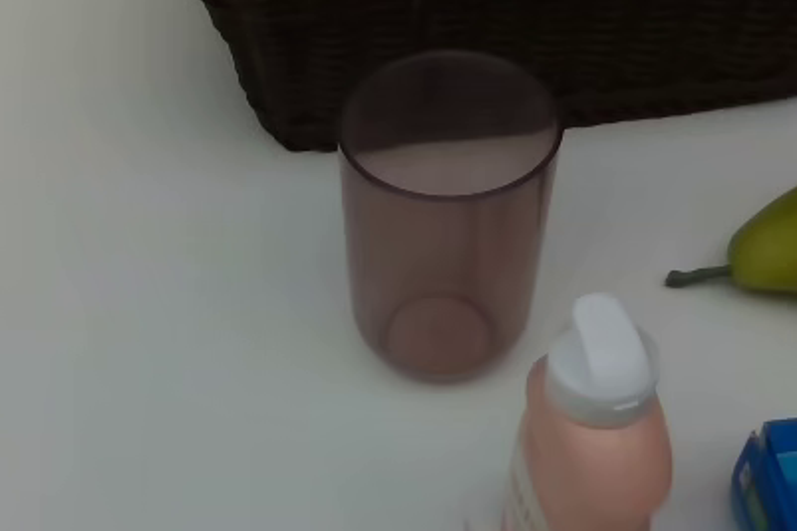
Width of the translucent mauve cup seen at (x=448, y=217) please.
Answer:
5.1 centimetres
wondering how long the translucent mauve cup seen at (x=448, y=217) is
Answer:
9.2 centimetres
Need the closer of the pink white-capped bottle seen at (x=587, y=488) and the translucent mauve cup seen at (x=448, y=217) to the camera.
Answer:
the pink white-capped bottle
